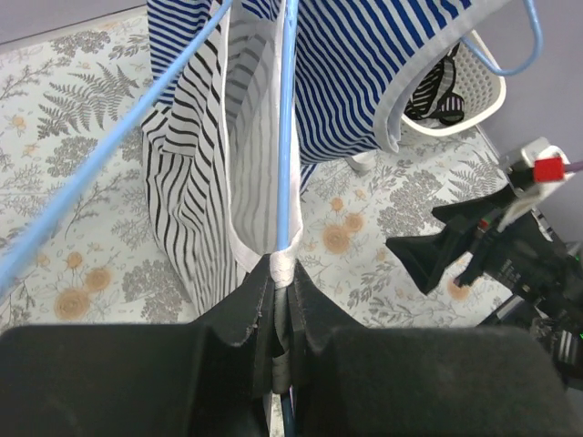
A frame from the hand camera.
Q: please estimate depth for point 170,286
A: 0.473 m.
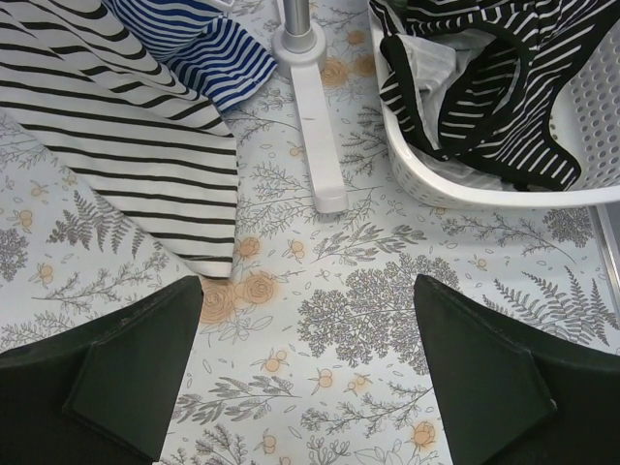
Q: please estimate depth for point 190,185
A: 0.362 m.
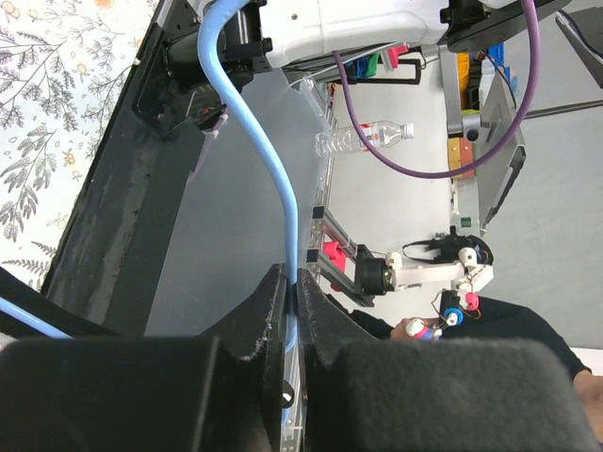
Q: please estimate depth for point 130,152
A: 0.416 m.
